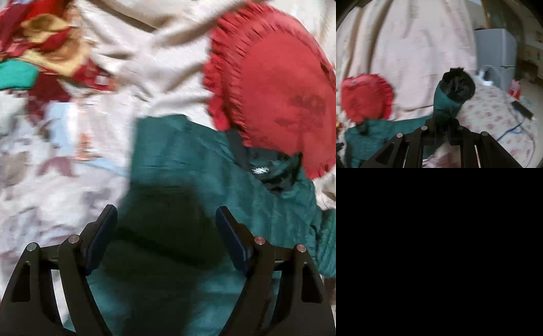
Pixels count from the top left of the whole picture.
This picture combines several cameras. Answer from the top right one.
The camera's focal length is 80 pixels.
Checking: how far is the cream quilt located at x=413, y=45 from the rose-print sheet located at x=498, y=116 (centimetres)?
55.7 centimetres

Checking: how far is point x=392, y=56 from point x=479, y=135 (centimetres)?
48.5 centimetres

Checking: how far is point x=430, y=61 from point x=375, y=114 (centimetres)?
40.6 centimetres

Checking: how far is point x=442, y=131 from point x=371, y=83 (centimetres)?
36.9 centimetres

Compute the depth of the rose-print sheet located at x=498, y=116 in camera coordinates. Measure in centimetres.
26.0 centimetres

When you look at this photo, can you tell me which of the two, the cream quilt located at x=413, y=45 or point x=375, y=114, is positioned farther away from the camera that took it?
the cream quilt located at x=413, y=45

